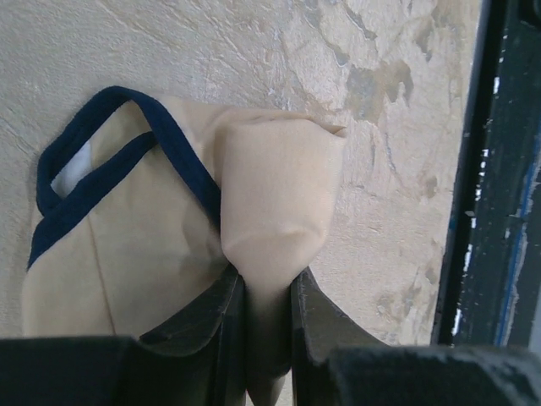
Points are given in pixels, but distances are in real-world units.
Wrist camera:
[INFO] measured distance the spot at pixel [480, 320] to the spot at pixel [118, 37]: 11in
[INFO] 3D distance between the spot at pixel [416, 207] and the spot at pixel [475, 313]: 4in
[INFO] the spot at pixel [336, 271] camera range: 7in
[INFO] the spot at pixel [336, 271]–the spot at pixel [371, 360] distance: 6in
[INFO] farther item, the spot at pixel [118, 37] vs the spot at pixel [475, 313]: the spot at pixel [475, 313]
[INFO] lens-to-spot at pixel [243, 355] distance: 4in
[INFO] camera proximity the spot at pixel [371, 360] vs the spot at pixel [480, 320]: the spot at pixel [371, 360]
